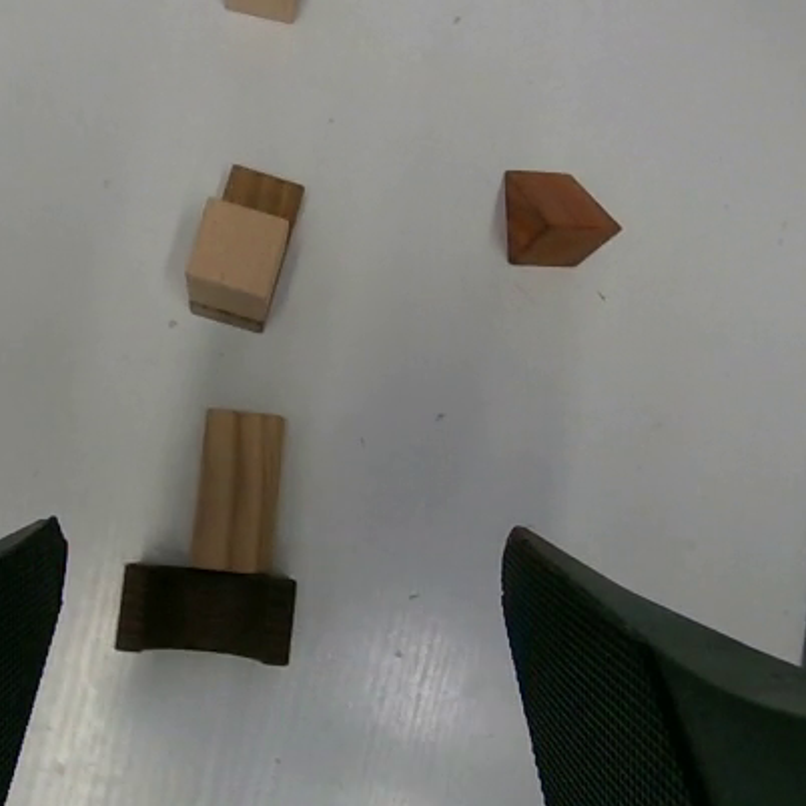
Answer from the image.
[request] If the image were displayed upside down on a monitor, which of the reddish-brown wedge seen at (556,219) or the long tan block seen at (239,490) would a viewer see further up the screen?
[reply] The long tan block
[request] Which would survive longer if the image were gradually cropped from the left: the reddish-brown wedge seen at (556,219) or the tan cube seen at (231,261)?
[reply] The reddish-brown wedge
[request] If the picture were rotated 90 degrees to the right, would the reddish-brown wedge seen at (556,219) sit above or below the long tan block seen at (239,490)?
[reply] Below
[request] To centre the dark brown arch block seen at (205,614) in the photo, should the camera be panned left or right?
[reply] Left
